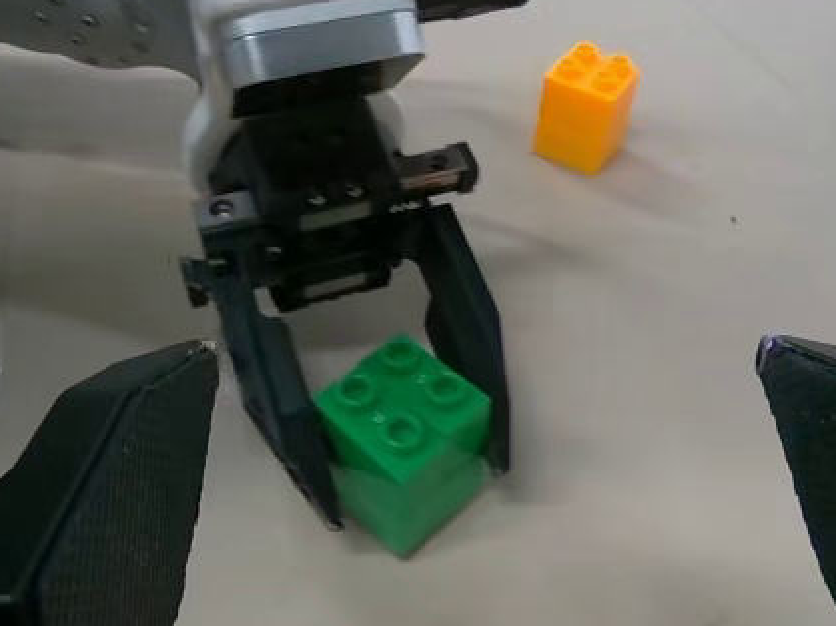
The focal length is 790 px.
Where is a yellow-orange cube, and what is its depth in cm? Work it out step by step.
Position in the image: (587, 98)
Edge pixels: (564, 165), (602, 53)
Size in the image = sqrt((602 - 564)^2 + (165 - 53)^2) = 118 px
Physical size ≈ 4.7 cm
Distance from the camera = focal length * physical size / size in the image = 790 * 4.7 / 118 = 31.5 cm
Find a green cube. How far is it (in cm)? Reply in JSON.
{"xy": [406, 419], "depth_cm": 17.8}
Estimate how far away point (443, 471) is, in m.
0.18
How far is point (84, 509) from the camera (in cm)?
6.4
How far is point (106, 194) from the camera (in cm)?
29.2
